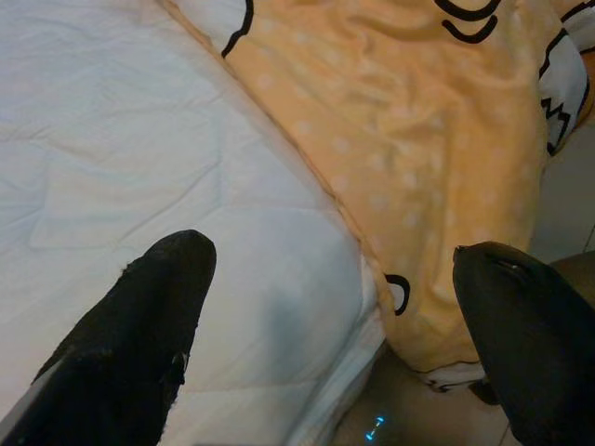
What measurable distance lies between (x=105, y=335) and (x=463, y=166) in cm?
26.8

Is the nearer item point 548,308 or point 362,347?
point 548,308

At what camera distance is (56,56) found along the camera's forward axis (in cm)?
30.9

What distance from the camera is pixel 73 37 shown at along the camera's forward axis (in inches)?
12.55

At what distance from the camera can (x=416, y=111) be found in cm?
27.0

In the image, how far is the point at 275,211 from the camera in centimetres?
23.8

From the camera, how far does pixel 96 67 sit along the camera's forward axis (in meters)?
0.299

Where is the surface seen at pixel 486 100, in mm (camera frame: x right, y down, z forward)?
(137, -92, 280)

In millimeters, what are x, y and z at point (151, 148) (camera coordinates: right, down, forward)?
(-102, -52, 257)

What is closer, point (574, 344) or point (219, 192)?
point (574, 344)

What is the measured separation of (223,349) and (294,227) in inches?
3.25

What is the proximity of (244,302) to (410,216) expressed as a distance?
12.3 cm

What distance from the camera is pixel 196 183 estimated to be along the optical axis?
0.243 m

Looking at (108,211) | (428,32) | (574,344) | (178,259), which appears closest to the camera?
(574,344)

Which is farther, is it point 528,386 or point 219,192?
point 219,192

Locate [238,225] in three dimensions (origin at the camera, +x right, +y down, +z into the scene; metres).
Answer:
(-0.038, 0.001, 0.232)

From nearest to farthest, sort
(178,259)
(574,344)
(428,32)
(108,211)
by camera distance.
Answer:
(574,344)
(178,259)
(108,211)
(428,32)

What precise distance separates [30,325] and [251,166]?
0.506 ft

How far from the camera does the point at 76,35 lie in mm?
320

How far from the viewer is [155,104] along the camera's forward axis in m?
0.275

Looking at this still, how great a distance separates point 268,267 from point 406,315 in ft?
0.362

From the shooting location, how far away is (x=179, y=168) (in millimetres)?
248

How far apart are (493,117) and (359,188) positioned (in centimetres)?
12.4
